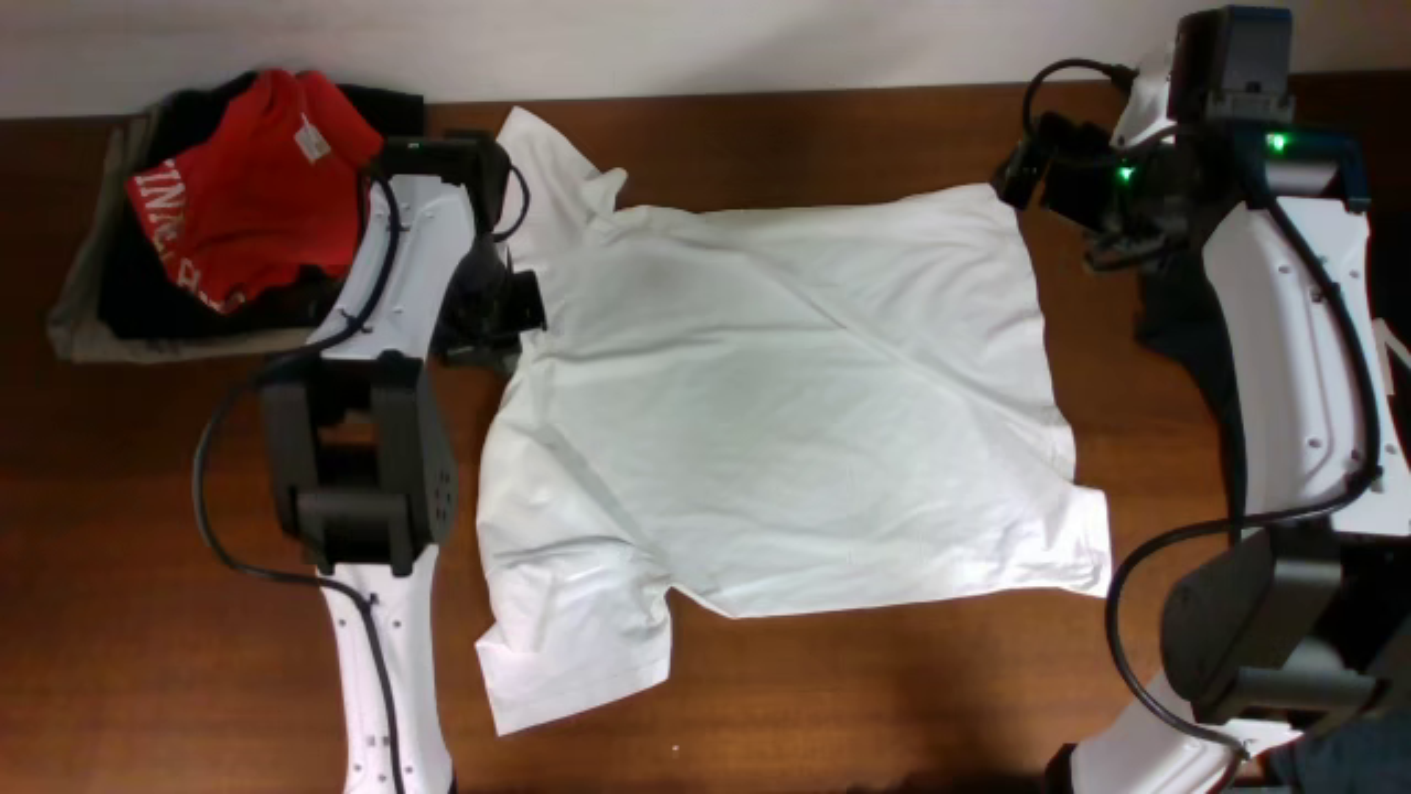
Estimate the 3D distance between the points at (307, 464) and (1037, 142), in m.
0.527
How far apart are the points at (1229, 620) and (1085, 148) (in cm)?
35.7
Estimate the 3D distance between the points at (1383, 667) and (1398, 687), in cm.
1.9
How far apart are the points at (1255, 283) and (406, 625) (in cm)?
51.9
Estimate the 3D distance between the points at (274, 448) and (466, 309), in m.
0.272
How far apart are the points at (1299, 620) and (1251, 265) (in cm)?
18.0
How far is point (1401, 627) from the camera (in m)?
0.447
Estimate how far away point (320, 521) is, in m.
0.595
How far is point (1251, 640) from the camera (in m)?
0.460
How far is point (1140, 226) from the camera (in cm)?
66.9
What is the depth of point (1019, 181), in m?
0.715
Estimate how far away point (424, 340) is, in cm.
62.7
